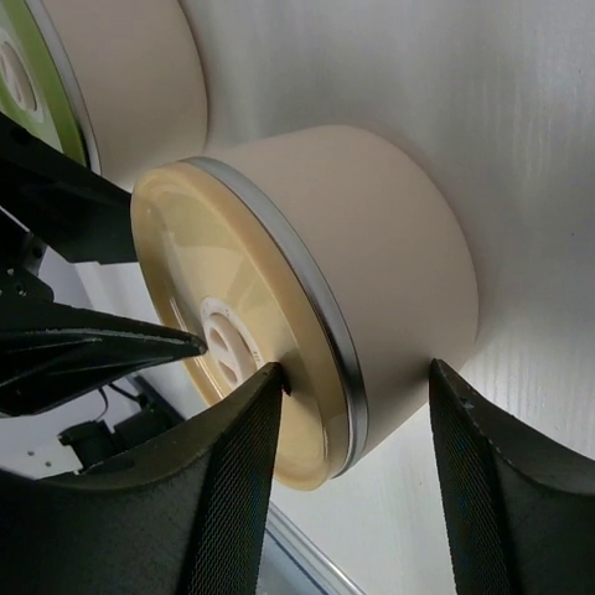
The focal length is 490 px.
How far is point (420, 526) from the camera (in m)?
0.27
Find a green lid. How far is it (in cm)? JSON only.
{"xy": [30, 104], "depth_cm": 22.9}
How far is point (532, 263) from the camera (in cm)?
14.4
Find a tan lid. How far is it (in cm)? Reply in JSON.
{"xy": [221, 279], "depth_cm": 14.6}
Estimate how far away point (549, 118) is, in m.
0.12
